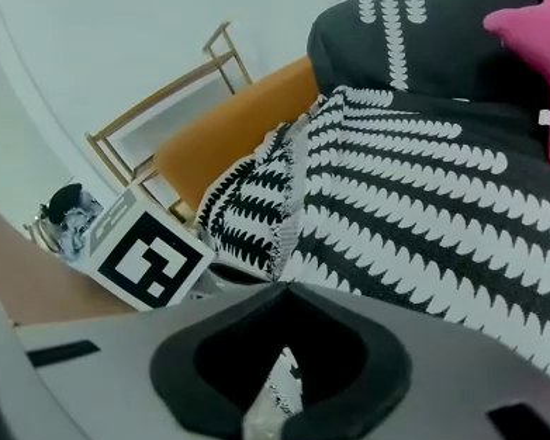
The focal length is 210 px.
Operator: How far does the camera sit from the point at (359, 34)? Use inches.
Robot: 16.0 in
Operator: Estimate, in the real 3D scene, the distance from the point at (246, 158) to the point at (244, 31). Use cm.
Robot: 79.6 cm
